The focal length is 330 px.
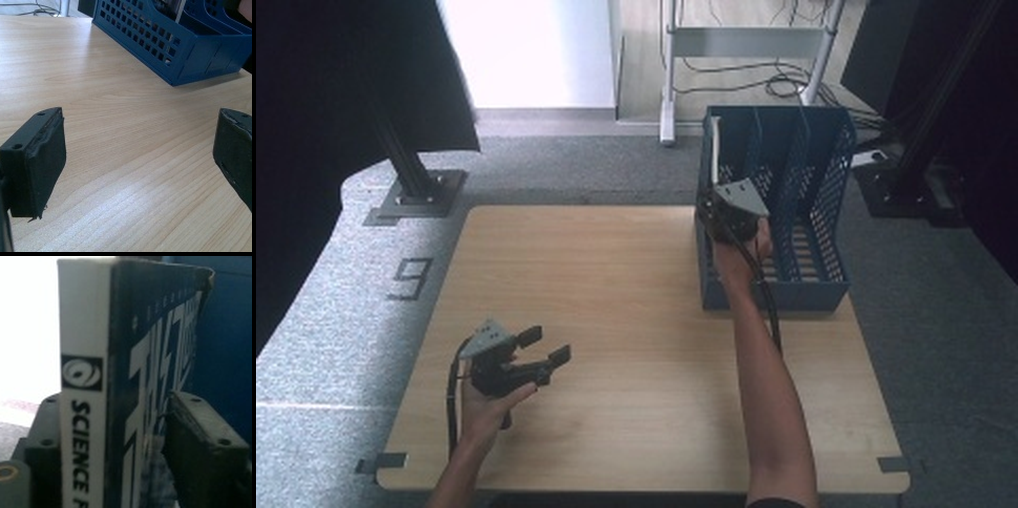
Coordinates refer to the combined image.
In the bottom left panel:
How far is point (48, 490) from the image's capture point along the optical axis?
70mm

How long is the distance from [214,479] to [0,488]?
4.6 centimetres

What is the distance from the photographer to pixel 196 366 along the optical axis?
240 mm

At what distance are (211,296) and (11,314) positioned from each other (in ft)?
5.219

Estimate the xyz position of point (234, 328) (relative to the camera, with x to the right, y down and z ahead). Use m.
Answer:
(0.070, -0.034, 0.226)

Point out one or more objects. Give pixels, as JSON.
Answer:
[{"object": "science fiction paperback", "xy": [113, 392]}]

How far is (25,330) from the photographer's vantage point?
166.6cm

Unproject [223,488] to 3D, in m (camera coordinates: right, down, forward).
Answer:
(0.022, 0.024, 0.076)

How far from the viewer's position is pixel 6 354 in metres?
1.729

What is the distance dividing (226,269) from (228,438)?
6.53 inches

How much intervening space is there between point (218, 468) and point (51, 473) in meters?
0.037

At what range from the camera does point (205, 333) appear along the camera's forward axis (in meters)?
0.232

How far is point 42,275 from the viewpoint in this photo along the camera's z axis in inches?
61.81

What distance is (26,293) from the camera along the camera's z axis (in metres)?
1.605

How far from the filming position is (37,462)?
0.069 m
